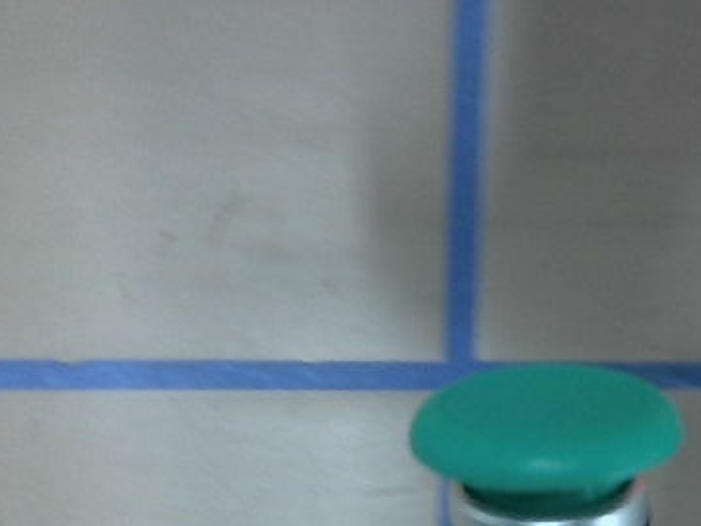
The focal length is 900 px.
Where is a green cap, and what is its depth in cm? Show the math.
Pixel: (540, 437)
Edge pixels: (412, 449), (681, 429)
Span in pixels = sqrt((681 - 412)**2 + (449 - 429)**2) = 270 px
Physical span ~ 4.2 cm
Distance from the camera = focal length * physical span / span in pixels = 900 * 4.2 / 270 = 14.0 cm
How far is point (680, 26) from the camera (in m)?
0.266
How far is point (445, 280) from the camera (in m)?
0.288
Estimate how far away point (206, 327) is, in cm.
28.8
